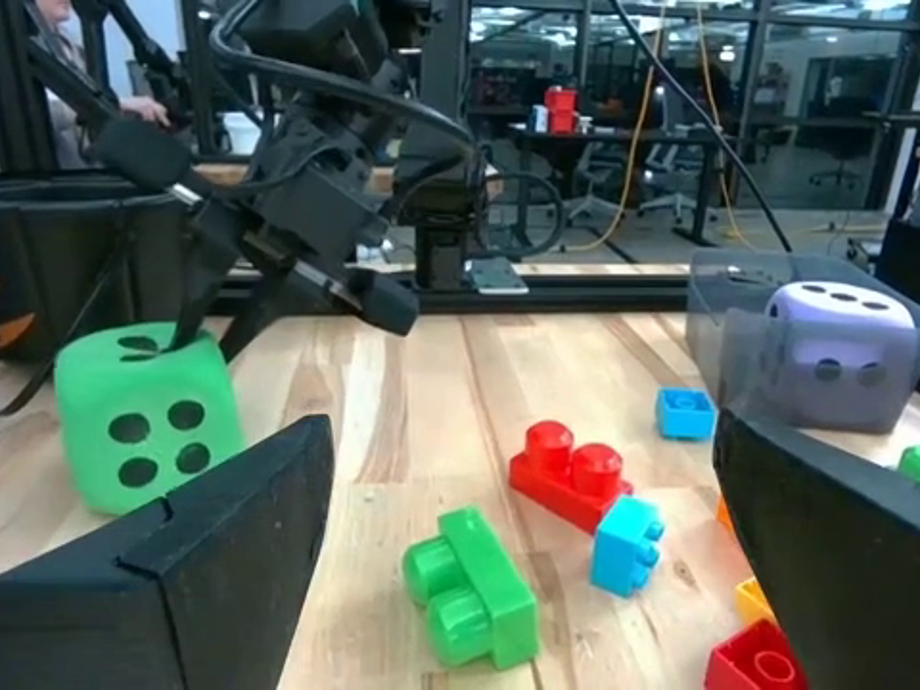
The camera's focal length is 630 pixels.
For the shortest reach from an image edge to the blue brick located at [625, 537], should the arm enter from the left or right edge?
right

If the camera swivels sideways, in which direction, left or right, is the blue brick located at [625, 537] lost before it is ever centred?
left

